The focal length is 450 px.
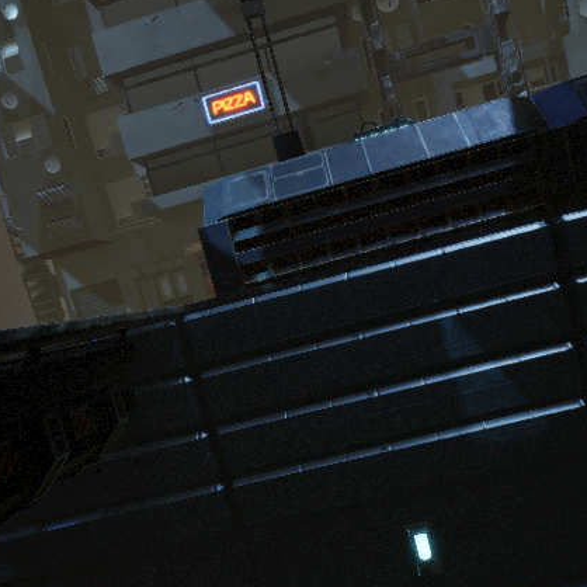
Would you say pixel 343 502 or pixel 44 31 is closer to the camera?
pixel 343 502

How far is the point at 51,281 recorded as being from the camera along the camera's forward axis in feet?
72.1

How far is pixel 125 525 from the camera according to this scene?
7609 millimetres

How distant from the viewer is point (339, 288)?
273 inches

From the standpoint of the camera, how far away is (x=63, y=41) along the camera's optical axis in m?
21.1

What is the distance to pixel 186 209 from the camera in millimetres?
18448

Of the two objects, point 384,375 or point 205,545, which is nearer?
point 384,375

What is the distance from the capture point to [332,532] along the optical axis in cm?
726

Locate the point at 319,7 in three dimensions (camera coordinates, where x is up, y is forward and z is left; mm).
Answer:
(9793, 16382, -1021)

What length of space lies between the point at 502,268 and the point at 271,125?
12.6 metres

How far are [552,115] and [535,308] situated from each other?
328 centimetres

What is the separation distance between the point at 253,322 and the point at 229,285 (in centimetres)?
87

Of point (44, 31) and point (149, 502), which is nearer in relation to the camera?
point (149, 502)

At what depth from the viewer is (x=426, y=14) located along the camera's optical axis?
20.1 meters

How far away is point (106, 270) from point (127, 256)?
3.81 ft

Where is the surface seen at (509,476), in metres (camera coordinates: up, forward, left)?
(-3.00, 6.76, -3.52)

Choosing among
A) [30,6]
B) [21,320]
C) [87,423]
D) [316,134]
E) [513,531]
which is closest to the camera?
[87,423]

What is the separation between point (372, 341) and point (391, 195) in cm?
236

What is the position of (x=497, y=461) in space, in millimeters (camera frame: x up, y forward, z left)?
(-2660, 6587, -3237)

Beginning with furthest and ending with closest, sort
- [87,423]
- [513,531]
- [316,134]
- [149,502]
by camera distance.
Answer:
[316,134] > [149,502] > [513,531] > [87,423]

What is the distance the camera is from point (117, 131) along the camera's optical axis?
21.0 meters

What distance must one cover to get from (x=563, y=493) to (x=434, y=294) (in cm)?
393

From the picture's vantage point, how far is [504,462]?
259 inches
